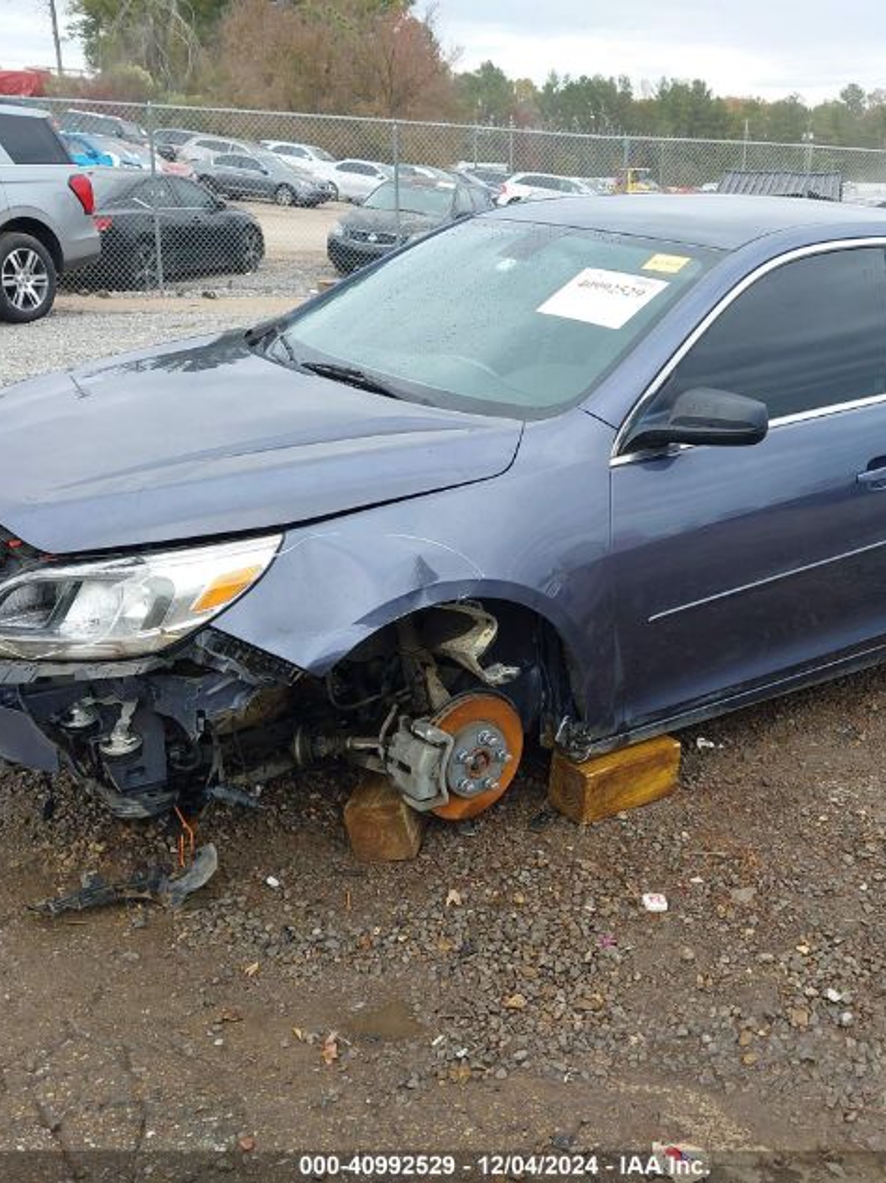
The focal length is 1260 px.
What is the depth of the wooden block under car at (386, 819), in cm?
332.0
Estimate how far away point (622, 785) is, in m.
3.582
